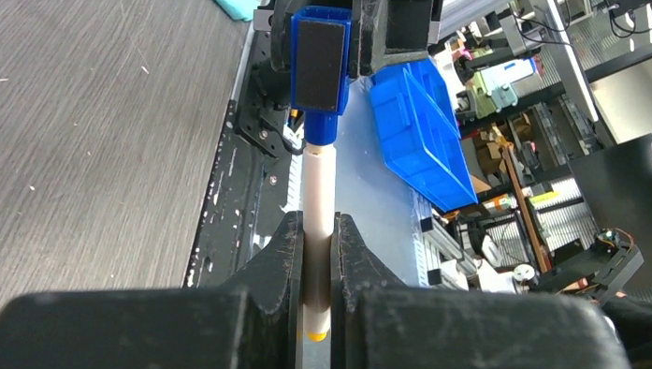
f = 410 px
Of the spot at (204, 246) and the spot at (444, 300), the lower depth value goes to the spot at (444, 300).
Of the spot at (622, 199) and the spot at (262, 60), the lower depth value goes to the spot at (262, 60).
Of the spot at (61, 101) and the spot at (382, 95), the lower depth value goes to the spot at (61, 101).
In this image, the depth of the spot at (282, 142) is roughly 50.3 cm.
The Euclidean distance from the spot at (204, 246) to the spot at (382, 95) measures 56.1 cm.
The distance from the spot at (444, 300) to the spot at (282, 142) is 47.8 cm.
